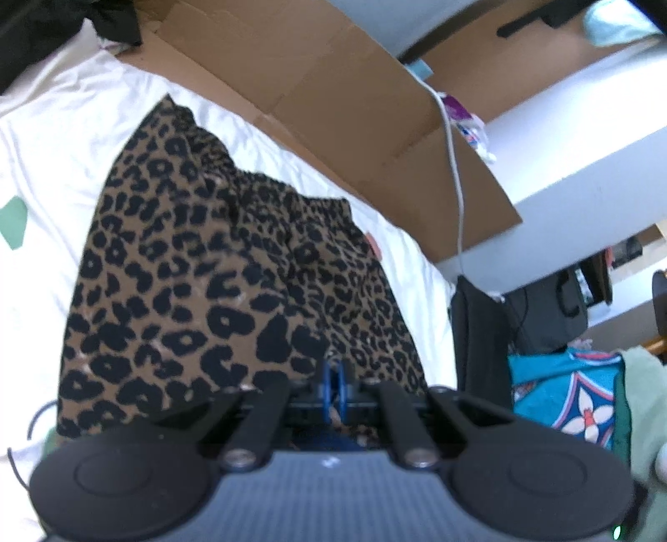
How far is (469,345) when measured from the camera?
0.509 m

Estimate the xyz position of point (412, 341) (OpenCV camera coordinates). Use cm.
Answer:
(11.2, 6.1, 41.2)

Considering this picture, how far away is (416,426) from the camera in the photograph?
7.0 cm

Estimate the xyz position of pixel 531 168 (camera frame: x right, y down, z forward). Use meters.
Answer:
(0.383, -0.246, 0.465)

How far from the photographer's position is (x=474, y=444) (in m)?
0.061

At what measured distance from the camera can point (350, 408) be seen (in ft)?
0.311

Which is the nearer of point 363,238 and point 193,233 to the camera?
point 193,233

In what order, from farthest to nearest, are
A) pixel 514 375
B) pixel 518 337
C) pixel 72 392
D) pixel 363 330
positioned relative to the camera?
pixel 518 337 → pixel 514 375 → pixel 363 330 → pixel 72 392

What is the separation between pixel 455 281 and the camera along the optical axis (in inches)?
25.68

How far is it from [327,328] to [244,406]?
9.41 inches

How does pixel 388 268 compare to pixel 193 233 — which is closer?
pixel 193 233

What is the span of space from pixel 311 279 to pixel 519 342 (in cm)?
75.7

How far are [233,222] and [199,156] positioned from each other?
84mm

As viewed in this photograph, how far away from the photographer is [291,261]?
0.335 m

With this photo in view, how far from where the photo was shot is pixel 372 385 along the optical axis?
3.95 inches

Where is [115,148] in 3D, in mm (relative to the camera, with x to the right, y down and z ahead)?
(-221, -152, 233)

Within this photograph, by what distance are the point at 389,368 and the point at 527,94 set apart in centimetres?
76.0

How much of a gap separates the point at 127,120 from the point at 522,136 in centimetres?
72.2

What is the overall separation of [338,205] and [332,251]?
0.299 ft

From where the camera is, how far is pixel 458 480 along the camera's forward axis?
0.051 m

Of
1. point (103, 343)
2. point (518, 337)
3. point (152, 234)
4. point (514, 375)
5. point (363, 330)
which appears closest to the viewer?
point (103, 343)

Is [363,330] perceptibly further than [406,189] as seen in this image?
No

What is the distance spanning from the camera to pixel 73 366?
6.02 inches
